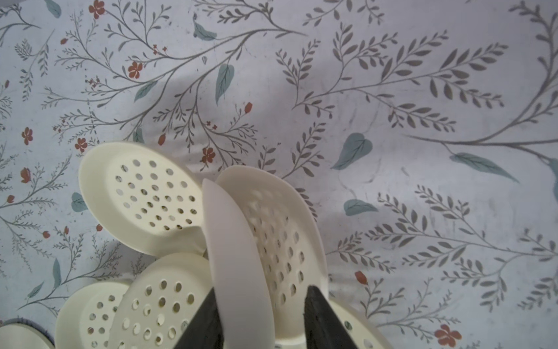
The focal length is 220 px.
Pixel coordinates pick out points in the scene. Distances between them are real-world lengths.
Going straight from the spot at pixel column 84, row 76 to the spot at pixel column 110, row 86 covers 1.3 inches.
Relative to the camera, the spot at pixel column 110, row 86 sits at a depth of 8.1 inches.
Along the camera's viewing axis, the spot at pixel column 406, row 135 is 6.5 inches out.
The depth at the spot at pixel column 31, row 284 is 8.6 inches.
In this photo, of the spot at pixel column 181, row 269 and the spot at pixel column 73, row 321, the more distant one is the spot at pixel column 73, row 321.
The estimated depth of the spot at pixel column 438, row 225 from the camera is 6.4 inches.
